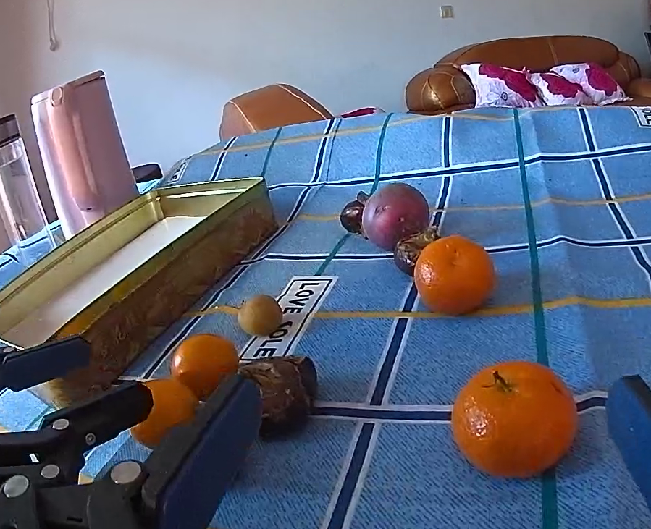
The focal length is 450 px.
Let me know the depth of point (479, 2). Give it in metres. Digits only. 2.61
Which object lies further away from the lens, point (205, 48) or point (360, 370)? point (205, 48)
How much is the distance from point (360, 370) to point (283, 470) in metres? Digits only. 0.07
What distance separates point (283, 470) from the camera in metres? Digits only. 0.18
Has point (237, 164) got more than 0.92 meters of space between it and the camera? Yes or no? no
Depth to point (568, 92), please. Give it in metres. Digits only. 2.25
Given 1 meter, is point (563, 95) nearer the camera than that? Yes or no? no
